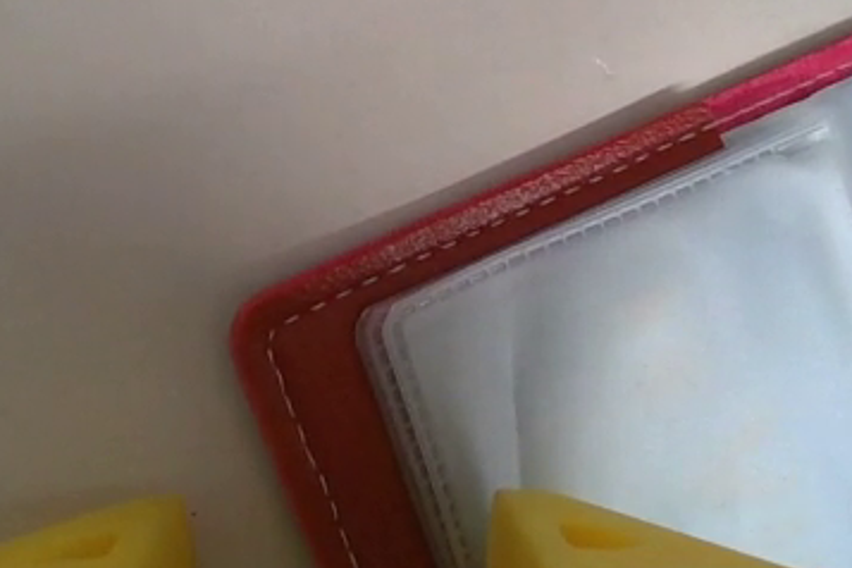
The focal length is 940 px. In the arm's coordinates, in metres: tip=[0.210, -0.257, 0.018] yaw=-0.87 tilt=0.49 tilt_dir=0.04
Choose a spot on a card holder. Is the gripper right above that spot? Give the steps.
Card holder: at (702, 380)
Going straight down, the gripper lands at: (327, 525)
Gap right in the picture ≈ 0.044 m
Gap up in the picture ≈ 0.012 m
Picture right, in the arm's axes = (cos(yaw), sin(yaw)) = (cos(-0.87), sin(-0.87)) = (0.645, -0.764)
Picture up, in the arm's axes = (-sin(yaw), cos(yaw)) = (0.764, 0.645)
Move = gap right × picture right + gap up × picture up = 0.044 × (0.645, -0.764) + 0.012 × (0.764, 0.645) = (0.038, -0.026) m
New position = tip + move = (0.210, -0.257) + (0.038, -0.026) = (0.248, -0.283) m
Length of the move = √(0.038² + (-0.026)²) = 0.046 m
Lined up (within 0.02 m)? 0.046 ≥ 0.02, so no
